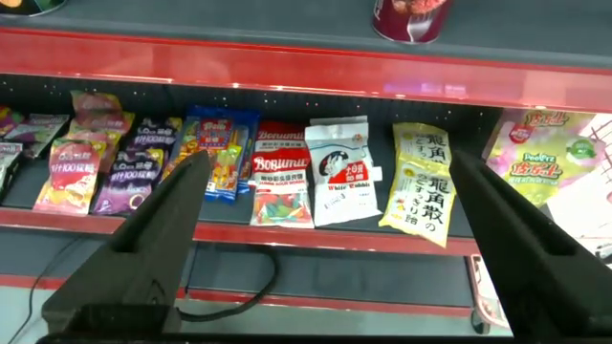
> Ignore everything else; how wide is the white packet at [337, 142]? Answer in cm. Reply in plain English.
My estimate is 12.7 centimetres.
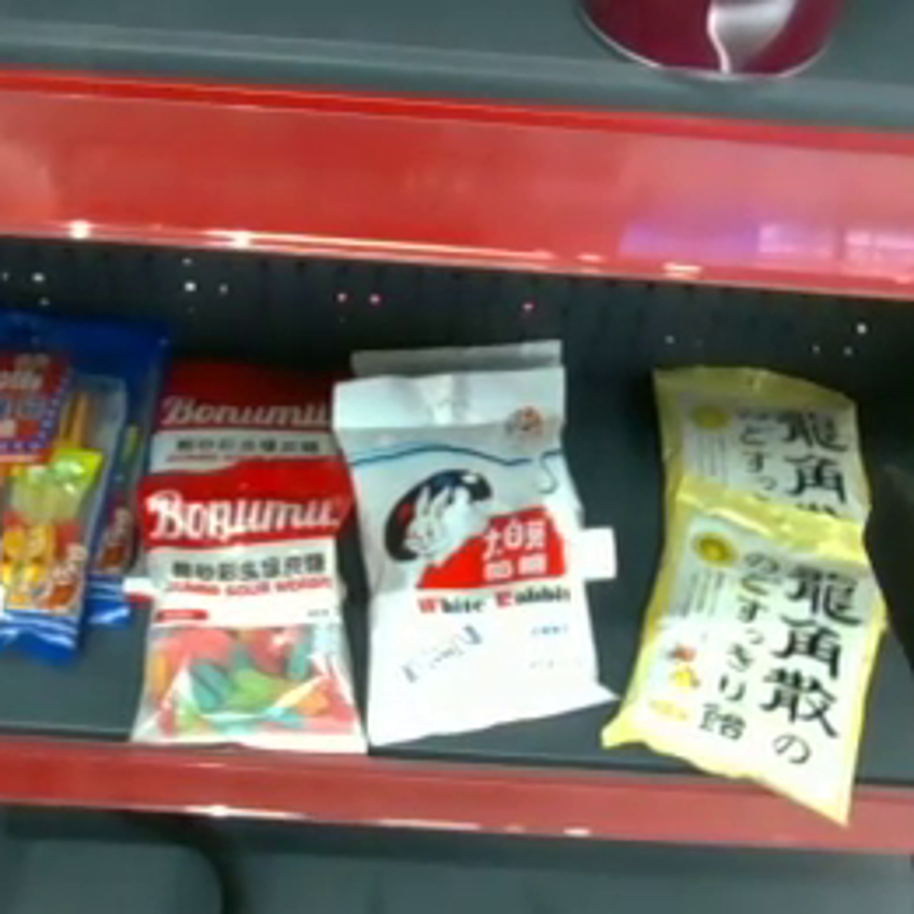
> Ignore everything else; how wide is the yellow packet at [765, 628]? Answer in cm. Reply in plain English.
My estimate is 12.7 centimetres.
